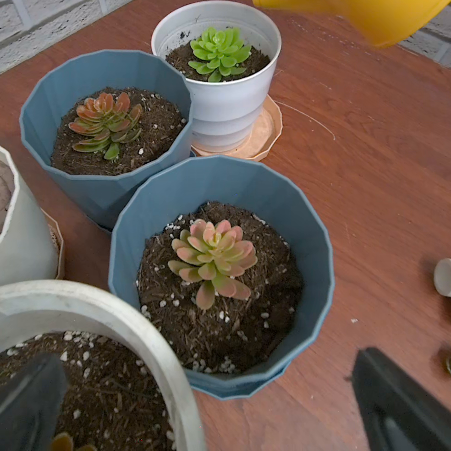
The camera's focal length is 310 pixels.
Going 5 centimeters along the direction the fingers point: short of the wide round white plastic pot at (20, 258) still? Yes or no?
Yes.
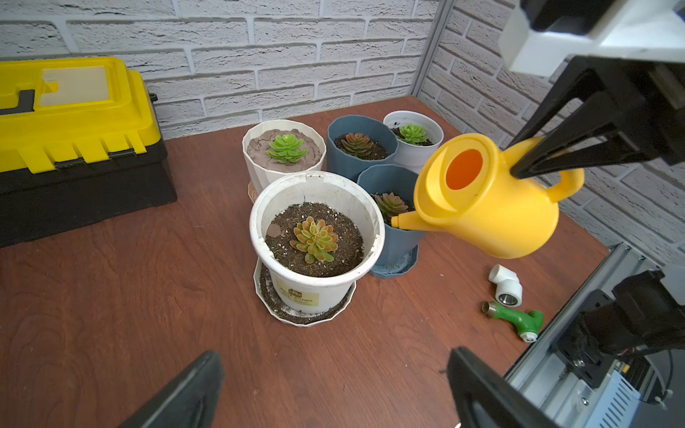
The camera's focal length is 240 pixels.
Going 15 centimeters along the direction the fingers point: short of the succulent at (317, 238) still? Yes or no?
Yes.
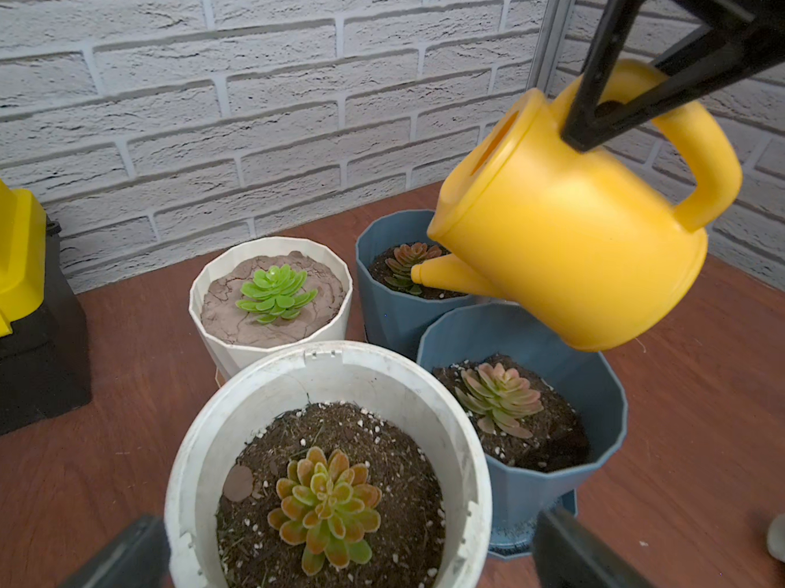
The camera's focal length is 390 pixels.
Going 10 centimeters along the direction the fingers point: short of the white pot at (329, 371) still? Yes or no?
Yes.
